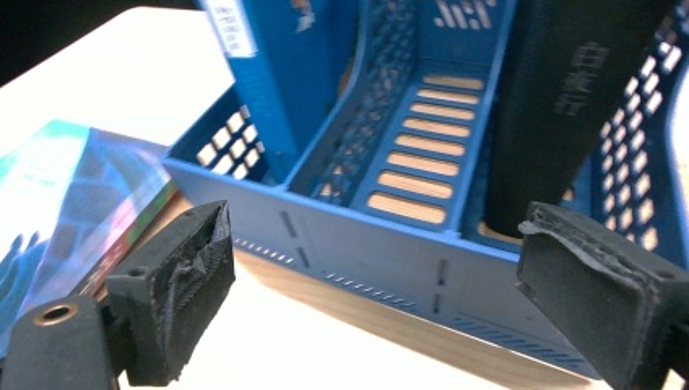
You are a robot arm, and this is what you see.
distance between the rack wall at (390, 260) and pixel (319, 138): 7.6 centimeters
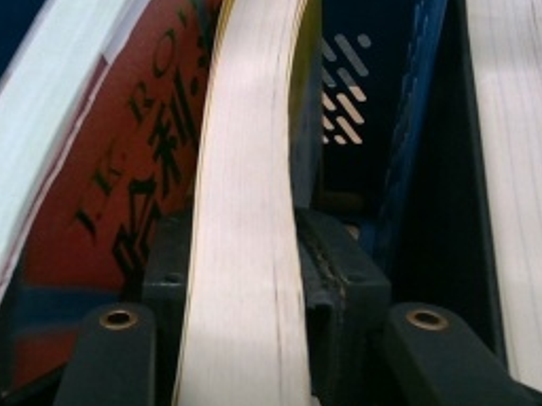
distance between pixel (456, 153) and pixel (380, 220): 19.8 centimeters
